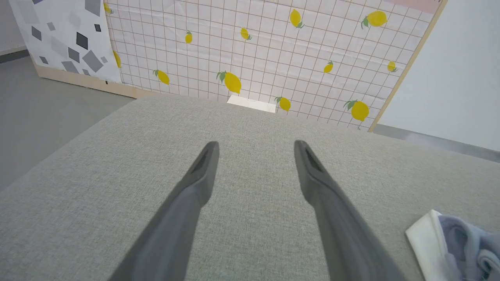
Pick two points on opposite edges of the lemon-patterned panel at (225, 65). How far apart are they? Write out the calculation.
Real size ≈ 126.7 cm
Endpoints: (121, 65), (406, 65)
Size in pixels = 406 - 121 = 285 px
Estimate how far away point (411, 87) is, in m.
0.92
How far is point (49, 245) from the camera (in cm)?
14.5
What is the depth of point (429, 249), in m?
0.18
